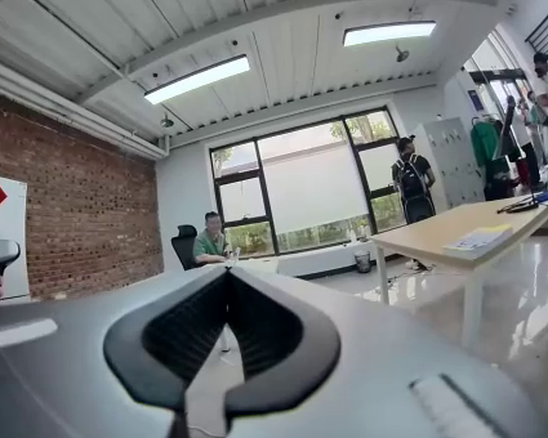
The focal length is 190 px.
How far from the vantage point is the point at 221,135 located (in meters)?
3.186

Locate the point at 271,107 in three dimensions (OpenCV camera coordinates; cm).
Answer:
(1.4, -184.3, 290.8)

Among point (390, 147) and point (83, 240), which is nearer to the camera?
point (83, 240)

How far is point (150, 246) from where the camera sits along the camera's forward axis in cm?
290.0

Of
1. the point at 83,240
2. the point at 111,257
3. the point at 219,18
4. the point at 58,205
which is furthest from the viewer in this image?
the point at 111,257

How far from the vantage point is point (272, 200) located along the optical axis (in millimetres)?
3336

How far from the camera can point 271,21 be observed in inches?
44.56

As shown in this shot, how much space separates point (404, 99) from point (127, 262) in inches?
207.26

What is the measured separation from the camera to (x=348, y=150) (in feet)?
10.546

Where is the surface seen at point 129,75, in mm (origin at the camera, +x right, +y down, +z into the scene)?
(-1399, -1378, 1223)

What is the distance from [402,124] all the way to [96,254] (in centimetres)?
498.2

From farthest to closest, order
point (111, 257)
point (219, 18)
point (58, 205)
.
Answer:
point (111, 257) > point (58, 205) > point (219, 18)

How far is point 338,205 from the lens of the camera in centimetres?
327.0

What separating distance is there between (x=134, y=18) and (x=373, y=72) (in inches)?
131.48

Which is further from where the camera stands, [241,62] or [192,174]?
[192,174]

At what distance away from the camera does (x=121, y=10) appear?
0.659 metres

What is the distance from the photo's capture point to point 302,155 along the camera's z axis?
10.760ft

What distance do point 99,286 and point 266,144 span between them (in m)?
3.357

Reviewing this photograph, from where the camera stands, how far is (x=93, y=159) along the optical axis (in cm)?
179.5

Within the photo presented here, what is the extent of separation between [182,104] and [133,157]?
50.79 inches

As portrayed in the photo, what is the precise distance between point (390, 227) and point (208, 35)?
3687 mm

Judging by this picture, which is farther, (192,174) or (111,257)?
(192,174)

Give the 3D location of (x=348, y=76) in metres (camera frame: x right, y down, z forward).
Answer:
(1.270, -2.106, 2.481)
